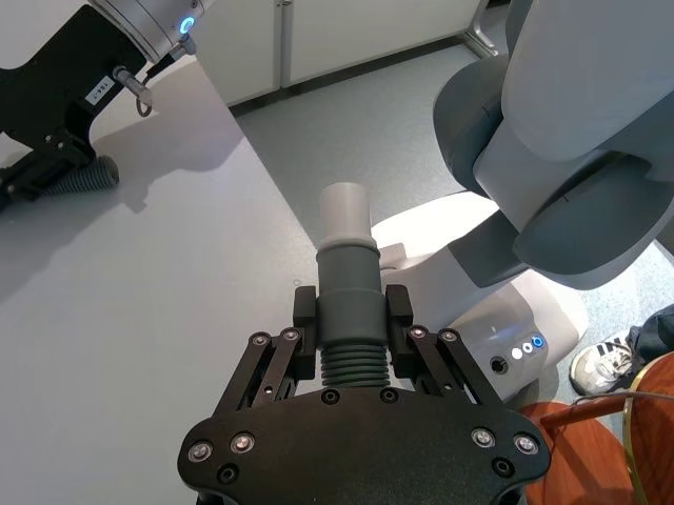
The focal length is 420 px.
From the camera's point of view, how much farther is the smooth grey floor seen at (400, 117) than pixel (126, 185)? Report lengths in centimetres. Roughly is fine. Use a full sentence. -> Subtracting the depth of pixel (126, 185) from that of the smooth grey floor seen at (400, 117) gives 146 centimetres.
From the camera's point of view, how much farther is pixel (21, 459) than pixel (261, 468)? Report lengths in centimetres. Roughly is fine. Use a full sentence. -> Subtracting the depth of pixel (261, 468) from that of pixel (21, 459) gives 10 centimetres.
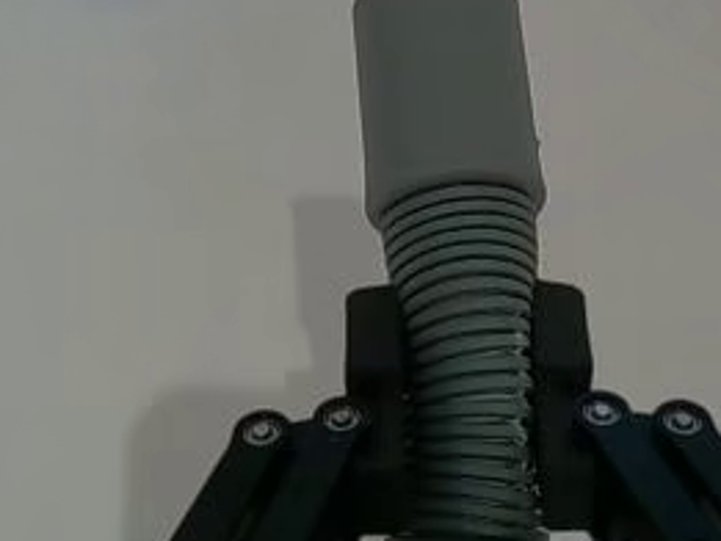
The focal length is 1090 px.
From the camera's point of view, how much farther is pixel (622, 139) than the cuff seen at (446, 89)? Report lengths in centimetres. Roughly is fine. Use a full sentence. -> Subtracting the depth of the cuff seen at (446, 89) from that of pixel (622, 139) gives 24 centimetres.
